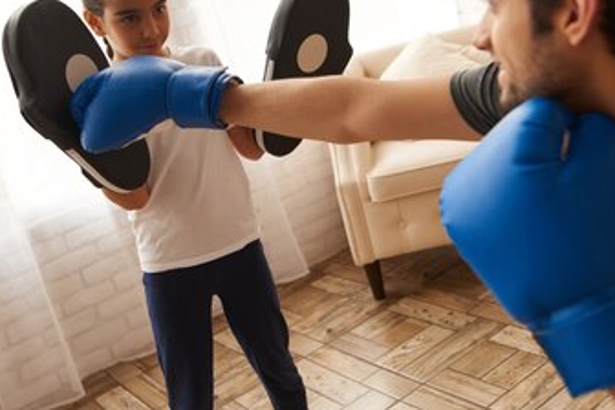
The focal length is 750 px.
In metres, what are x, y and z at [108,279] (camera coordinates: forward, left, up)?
(2.71, 0.72, -0.26)

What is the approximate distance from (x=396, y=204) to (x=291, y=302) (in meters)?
0.63

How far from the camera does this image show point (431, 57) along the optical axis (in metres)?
2.84

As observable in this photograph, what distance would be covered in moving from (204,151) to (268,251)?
4.77ft

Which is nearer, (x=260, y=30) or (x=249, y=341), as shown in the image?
(x=249, y=341)

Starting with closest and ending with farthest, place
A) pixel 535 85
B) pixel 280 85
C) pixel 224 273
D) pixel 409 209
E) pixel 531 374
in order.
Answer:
pixel 535 85 < pixel 280 85 < pixel 224 273 < pixel 531 374 < pixel 409 209

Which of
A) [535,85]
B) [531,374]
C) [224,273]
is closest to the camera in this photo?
[535,85]

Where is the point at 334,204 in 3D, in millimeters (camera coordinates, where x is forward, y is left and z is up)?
(3308, -116, 7)

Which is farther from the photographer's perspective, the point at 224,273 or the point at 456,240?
the point at 224,273

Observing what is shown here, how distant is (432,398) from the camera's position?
6.91 feet

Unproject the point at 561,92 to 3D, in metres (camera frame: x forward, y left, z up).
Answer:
(0.76, -0.26, 0.11)

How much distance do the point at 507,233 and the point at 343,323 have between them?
6.57 ft

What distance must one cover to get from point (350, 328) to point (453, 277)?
455mm

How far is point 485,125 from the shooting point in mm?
1083

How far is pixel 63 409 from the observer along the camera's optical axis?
101 inches

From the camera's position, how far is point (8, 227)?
7.93ft

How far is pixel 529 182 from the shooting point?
70cm

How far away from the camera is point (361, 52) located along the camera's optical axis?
123 inches

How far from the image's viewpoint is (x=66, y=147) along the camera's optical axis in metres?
1.26

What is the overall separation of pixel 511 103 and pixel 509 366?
1466 millimetres

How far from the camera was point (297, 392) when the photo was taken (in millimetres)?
1765

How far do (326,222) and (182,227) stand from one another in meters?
1.78

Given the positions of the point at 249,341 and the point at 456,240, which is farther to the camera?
the point at 249,341
